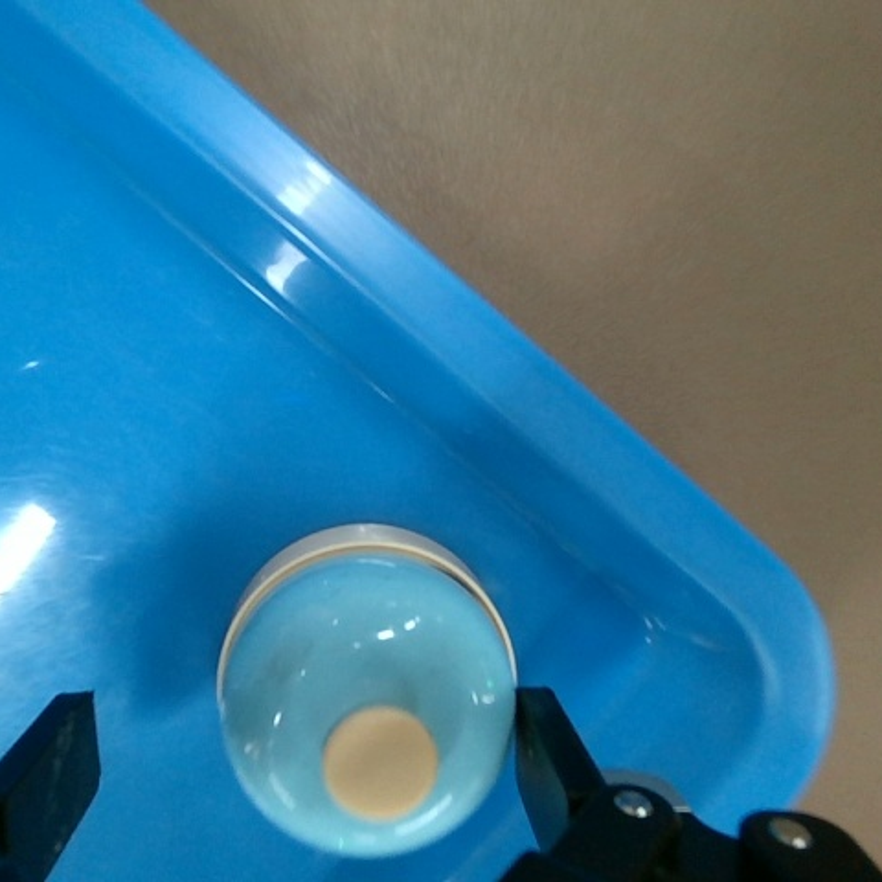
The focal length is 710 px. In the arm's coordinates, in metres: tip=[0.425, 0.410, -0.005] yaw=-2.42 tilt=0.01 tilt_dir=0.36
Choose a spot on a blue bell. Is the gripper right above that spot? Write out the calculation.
Blue bell: at (368, 719)
Where the gripper would land: (306, 702)
Error right in the picture ~ 0.014 m
Error up in the picture ~ 0.014 m, after correcting for the viewing angle (in raw pixels, the point is below the landing spot)
Picture right, in the arm's axes = (cos(yaw), sin(yaw)) = (cos(-2.42), sin(-2.42)) = (-0.751, -0.661)
Picture up, in the arm's axes = (-sin(yaw), cos(yaw)) = (0.661, -0.751)
Move = error right * picture right + error up * picture up = 0.014 * (-0.751, -0.661) + 0.014 * (0.661, -0.751) = (-0.001, -0.020) m
Goal = tip + move = (0.425, 0.410) + (-0.001, -0.020) = (0.424, 0.390) m
Distance to move = sqrt((-0.001)**2 + (-0.020)**2) = 0.02002 m
Lined up (within 0.02 m)? 0.02002 >= 0.02, so no
